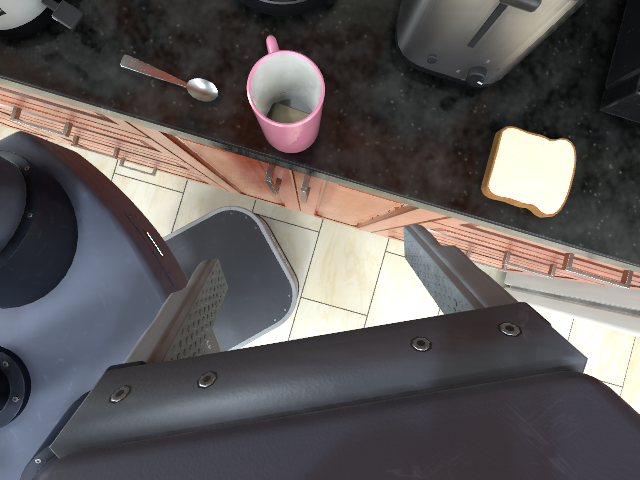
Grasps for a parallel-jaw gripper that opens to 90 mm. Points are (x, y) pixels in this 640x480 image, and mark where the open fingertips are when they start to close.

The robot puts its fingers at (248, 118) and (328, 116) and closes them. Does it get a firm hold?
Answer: Yes

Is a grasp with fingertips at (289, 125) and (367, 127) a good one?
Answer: No

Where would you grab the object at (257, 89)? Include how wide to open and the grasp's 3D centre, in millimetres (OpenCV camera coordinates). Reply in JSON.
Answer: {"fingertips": [[257, 128], [323, 120]], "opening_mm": 90, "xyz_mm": [-39, -154, 391]}

